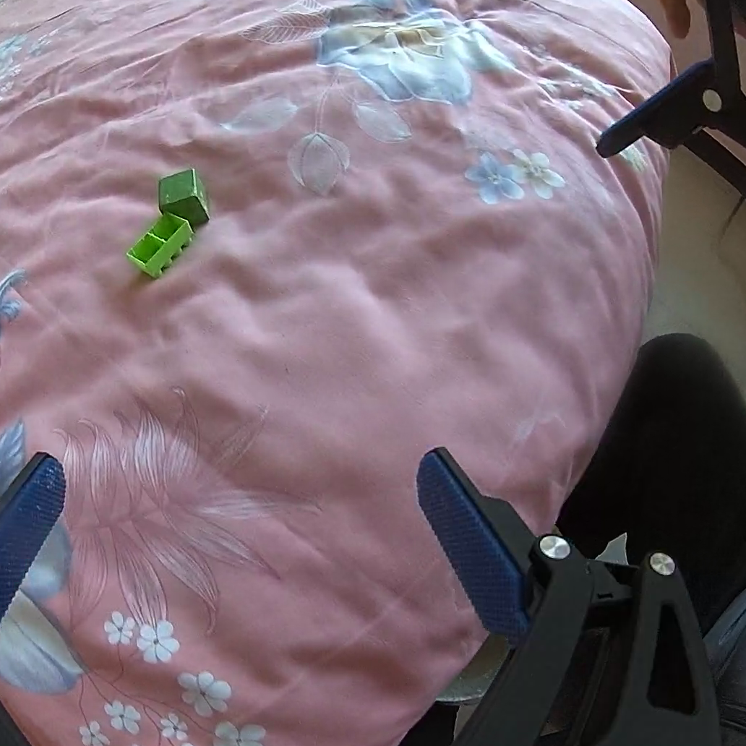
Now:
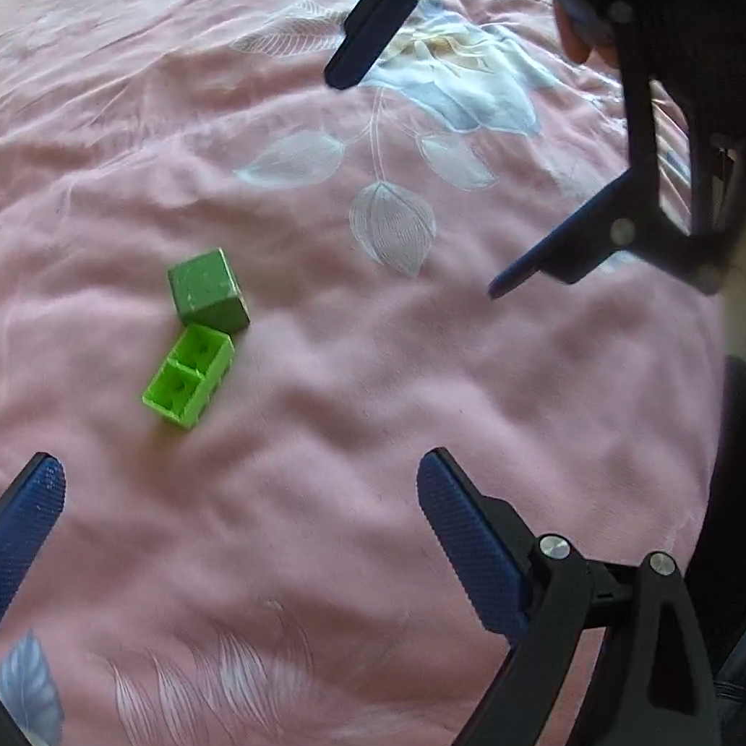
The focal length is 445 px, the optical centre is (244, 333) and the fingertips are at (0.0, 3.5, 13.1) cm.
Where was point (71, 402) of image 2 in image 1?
[85, 262]
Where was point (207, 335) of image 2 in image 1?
[174, 219]
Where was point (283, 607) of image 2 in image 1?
[186, 394]
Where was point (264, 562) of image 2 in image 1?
[180, 362]
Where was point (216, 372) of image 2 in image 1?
[177, 242]
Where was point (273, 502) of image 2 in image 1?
[195, 324]
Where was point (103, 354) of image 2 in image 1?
[111, 233]
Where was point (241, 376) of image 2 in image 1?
[195, 249]
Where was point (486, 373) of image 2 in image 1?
[363, 261]
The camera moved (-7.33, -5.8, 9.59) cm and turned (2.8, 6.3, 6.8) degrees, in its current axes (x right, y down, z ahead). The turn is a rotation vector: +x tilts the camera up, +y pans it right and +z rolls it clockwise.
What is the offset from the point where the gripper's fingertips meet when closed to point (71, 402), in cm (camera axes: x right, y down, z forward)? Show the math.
Same point in image 1: (85, 262)
Lens distortion: too large to triangulate
Depth ≈ 21.4 cm
Right of the camera ≈ -8.8 cm
Down from the camera ≈ 3.6 cm
Offset = (right, down, depth) - fingertips = (-8.8, 3.6, 21.4) - (0.0, 3.5, 13.1) = (-8.8, 0.1, 8.3) cm
Is that point where the fingertips would close? no
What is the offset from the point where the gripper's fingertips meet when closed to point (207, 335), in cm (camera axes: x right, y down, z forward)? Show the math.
Same point in image 1: (174, 219)
Lens distortion: small
Corrected for the turn = (174, 219) rotated by (-2.8, -6.3, -6.8) degrees = (112, 251)
Parallax in x = 112 - 207 = -95 px
Pixels from centre = 112 - 244 = -132 px
Depth = (focal length × move right - pixels from centre × move ahead) / parallax = (445 × (-7.33) - (-132) × 9.59) / (-95) = (-3261.85 - (-1265.88)) / (-95) = -1995.97 / (-95) = 21.0 cm
Right of the camera = (x - centre x) × depth / focal length = (207 - 244) × 21.0 / 445 = -1.7 cm
Down from the camera = (y - centre y) × depth / focal length = (335 - 333) × 21.0 / 445 = 0.1 cm
Offset = (right, down, depth) - fingertips = (-1.7, 0.1, 21.0) - (0.0, 3.5, 13.1) = (-1.7, -3.4, 7.9) cm
Is that point where the fingertips would close? no
